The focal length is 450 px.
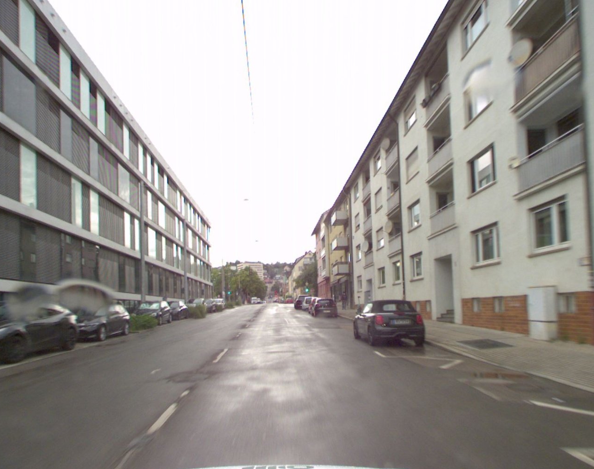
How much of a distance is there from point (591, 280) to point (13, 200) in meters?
21.8

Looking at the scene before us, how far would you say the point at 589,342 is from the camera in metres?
11.0

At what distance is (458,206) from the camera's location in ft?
63.8

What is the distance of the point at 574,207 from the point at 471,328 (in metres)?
5.63

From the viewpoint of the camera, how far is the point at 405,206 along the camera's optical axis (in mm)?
26562

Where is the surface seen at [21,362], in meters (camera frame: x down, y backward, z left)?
(3.23, -10.82, 7.07)

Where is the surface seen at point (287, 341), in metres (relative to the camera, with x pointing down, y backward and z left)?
(3.53, -14.69, 0.35)

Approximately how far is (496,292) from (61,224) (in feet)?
71.0

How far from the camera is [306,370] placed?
8956 mm

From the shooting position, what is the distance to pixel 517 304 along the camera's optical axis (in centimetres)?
1468

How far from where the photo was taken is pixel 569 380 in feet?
24.8

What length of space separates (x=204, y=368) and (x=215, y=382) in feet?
5.77

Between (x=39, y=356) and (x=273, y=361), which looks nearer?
(x=273, y=361)

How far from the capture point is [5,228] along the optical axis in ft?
64.3

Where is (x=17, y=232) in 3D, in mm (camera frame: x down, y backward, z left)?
(-68, -20554, 13095)

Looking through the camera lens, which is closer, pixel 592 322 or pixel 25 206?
pixel 592 322

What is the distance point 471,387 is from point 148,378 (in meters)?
5.76

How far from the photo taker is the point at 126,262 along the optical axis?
117 ft

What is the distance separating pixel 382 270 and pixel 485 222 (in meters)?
16.6

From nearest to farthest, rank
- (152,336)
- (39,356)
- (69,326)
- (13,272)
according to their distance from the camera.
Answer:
(39,356)
(69,326)
(152,336)
(13,272)

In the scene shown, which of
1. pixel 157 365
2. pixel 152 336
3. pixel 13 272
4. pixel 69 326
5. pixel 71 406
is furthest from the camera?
pixel 13 272

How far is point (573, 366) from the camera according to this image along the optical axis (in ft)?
28.4

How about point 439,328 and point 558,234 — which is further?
point 439,328
